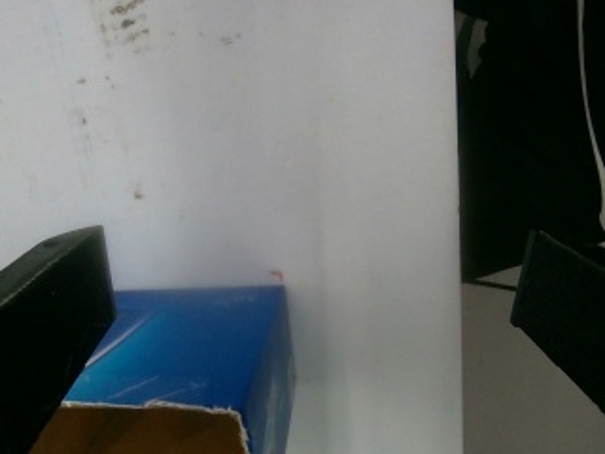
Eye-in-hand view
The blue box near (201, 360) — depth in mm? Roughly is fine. The depth is 234 millimeters.
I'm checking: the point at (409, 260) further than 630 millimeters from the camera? no
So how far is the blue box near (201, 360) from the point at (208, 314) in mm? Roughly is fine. roughly 64 millimeters
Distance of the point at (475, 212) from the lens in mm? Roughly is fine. The point at (475, 212) sits about 432 millimeters away.
